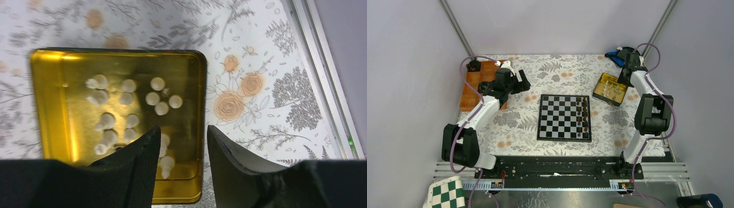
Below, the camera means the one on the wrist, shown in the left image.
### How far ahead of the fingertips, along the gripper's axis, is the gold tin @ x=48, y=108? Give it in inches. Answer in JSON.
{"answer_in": 1.7}

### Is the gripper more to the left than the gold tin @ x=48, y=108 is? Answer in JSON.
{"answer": false}

